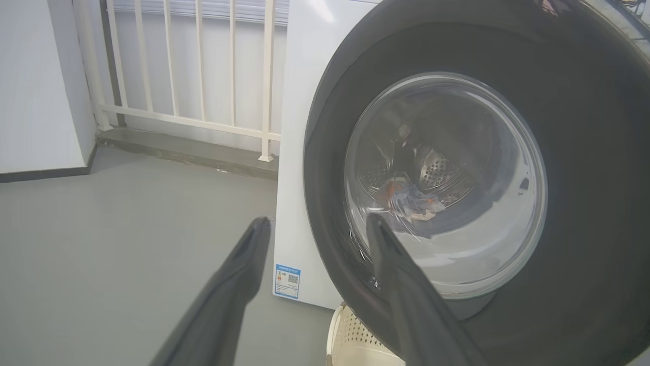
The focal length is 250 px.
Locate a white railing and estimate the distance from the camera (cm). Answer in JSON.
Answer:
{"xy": [198, 76], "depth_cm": 128.2}

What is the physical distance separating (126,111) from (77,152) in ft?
1.341

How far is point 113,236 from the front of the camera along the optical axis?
2.726 ft

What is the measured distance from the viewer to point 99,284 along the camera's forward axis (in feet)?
2.130

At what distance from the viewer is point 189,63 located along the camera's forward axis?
4.134 ft

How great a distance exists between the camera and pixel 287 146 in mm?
496

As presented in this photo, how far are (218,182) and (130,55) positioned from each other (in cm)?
84.5

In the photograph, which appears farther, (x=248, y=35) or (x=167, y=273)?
(x=248, y=35)

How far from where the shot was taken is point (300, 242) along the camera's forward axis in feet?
1.919

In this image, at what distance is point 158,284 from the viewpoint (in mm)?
681

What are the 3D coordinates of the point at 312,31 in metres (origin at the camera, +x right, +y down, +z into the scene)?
(-0.022, -0.274, 0.407)

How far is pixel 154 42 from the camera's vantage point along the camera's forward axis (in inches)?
48.97

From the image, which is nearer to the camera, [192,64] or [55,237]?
[55,237]

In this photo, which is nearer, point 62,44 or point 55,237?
point 55,237

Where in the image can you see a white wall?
(35, 91)

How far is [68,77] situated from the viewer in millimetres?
1047

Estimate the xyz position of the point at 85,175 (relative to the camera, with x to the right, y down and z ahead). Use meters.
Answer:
(-1.197, -0.104, 1.191)

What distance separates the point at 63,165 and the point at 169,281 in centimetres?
98.5

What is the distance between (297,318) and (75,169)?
1.325 metres
